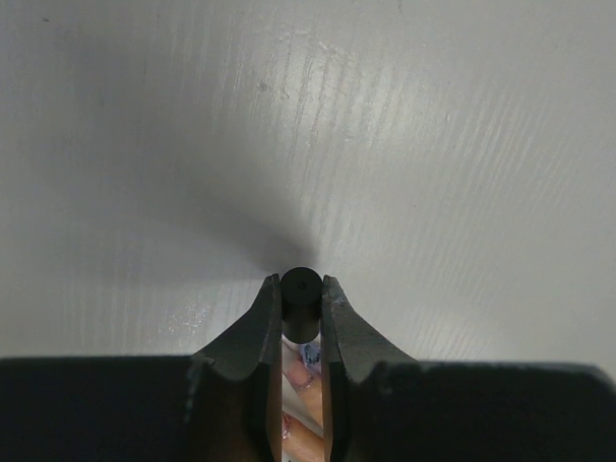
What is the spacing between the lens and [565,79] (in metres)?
0.144

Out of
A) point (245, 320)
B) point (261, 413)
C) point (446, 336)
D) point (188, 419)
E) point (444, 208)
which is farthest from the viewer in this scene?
point (446, 336)

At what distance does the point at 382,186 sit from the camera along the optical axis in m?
0.147

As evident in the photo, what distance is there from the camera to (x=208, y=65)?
0.382 feet

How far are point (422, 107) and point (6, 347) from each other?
172 mm

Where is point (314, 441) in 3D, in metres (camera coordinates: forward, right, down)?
(0.181, 0.003, 0.097)

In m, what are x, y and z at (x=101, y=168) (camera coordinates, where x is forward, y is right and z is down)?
(0.123, -0.064, -0.019)

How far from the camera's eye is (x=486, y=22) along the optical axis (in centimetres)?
12.8

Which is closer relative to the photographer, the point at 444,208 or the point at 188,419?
the point at 188,419

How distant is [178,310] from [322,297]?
0.063 metres

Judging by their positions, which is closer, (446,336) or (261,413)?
(261,413)

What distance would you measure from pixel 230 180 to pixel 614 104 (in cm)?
14.9

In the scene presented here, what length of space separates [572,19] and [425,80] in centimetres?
5.5

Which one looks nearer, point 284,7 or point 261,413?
point 261,413

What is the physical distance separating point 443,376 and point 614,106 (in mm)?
173

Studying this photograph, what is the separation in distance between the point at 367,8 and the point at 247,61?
39 millimetres

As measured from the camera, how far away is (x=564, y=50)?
138mm

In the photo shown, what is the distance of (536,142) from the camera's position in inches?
6.03

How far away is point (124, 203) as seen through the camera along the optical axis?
12.9cm

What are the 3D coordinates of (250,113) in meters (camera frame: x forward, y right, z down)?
(0.125, -0.018, -0.037)

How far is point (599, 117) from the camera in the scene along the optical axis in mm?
154

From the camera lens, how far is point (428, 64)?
0.130m

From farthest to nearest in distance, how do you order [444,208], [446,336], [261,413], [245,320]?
[446,336], [444,208], [245,320], [261,413]
